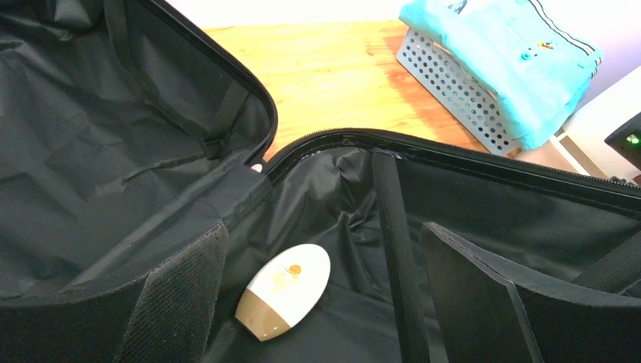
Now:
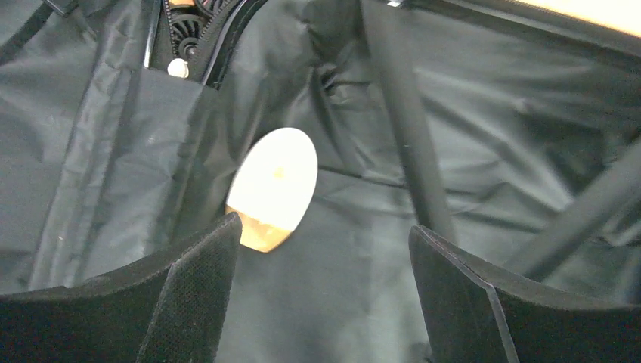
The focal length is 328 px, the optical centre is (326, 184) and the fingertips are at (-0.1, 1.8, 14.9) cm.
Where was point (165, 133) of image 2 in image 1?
[233, 193]
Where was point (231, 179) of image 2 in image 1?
[259, 269]
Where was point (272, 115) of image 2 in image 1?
[303, 235]
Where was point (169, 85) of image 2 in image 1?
[249, 173]
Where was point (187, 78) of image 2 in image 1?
[259, 172]
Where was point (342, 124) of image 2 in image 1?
[358, 255]
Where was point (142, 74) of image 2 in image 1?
[238, 165]
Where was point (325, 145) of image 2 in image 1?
[340, 270]
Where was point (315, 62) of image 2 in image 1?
[345, 204]
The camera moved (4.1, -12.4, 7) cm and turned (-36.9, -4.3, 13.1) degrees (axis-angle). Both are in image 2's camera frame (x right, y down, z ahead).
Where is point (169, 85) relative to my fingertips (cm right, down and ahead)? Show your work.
Same point in image 1: (249, 173)
Lens distortion: small
Without the rotation = (249, 173) rotated by (36.9, 4.3, -13.1) degrees = (230, -52)
Shift in y = -52 − 85 = -137 px
Pixels from centre = -52 − 184 = -236 px
Depth = (focal length × move down − pixels from centre × move ahead) ÷ shift = (328 × (-12.4) − (-236) × 7) ÷ (-137) = (-4067.2 − (-1652)) ÷ (-137) = -2415.2 ÷ (-137) = 17.6 cm
Right of the camera = (x − centre x) × depth ÷ focal length = (169 − 326) × 17.6 ÷ 328 = -8.4 cm
Down from the camera = (y − centre y) × depth ÷ focal length = (85 − 184) × 17.6 ÷ 328 = -5.3 cm
Offset = (right, down, depth) − fingertips = (-8.4, -5.3, 17.6) − (-0.1, 1.8, 14.9) = (-8.3, -7.1, 2.7) cm
Between the fingers? no
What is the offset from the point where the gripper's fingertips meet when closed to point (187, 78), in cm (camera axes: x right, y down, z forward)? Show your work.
Same point in image 1: (259, 172)
Lens distortion: small
Without the rotation = (259, 172) rotated by (36.9, 4.3, -13.1) degrees = (241, -57)
Shift in y = -57 − 78 = -135 px
Pixels from centre = -57 − 184 = -241 px
Depth = (focal length × move down − pixels from centre × move ahead) ÷ shift = (328 × (-12.4) − (-241) × 7) ÷ (-135) = (-4067.2 − (-1687)) ÷ (-135) = -2380.2 ÷ (-135) = 17.6 cm
Right of the camera ≈ -7.6 cm
Down from the camera ≈ -5.8 cm
Offset = (right, down, depth) − fingertips = (-7.6, -5.8, 17.6) − (-0.1, 1.8, 14.9) = (-7.5, -7.6, 2.7) cm
Between the fingers? no
